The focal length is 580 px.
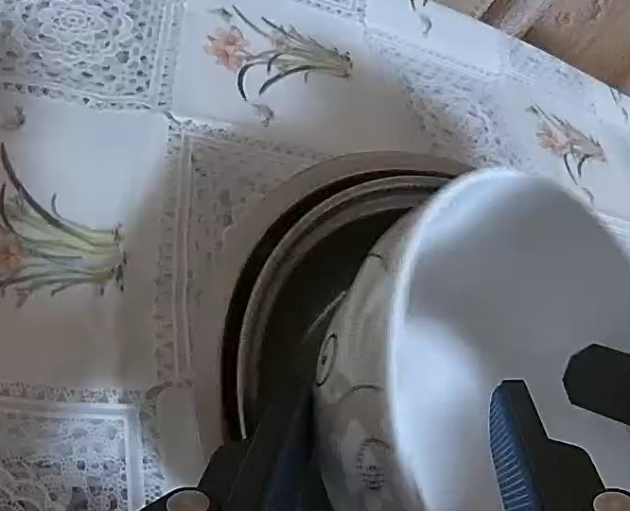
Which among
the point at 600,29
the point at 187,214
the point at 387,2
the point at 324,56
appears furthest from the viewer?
the point at 600,29

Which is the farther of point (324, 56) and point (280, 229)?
point (324, 56)

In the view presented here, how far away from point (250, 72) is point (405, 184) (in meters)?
0.115

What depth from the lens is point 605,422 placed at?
0.151 m

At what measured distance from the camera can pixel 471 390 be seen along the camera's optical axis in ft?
0.536

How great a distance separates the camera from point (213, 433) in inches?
4.42

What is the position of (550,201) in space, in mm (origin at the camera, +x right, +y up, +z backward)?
(60, 14, -140)

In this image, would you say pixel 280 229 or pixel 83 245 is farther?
pixel 83 245

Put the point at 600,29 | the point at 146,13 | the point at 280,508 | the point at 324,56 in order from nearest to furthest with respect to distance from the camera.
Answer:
the point at 280,508 < the point at 146,13 < the point at 324,56 < the point at 600,29

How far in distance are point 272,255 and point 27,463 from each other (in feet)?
0.279

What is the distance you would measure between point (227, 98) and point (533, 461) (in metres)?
0.190

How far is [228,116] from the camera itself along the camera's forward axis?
22.7cm

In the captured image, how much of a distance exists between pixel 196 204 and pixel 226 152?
29 mm

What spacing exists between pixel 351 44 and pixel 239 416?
0.231 metres

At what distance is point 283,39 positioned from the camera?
0.270 meters

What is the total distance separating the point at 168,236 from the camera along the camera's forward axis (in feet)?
0.614

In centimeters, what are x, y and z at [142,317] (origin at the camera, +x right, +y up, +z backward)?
(-5.2, -1.8, -16.8)

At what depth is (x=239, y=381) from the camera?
11.6 cm

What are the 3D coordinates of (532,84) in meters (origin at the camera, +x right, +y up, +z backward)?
(0.143, 0.115, -0.357)

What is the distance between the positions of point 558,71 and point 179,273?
32.0 centimetres

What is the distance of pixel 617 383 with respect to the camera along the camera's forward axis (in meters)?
0.140

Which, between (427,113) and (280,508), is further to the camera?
(427,113)

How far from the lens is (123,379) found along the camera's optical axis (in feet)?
0.510
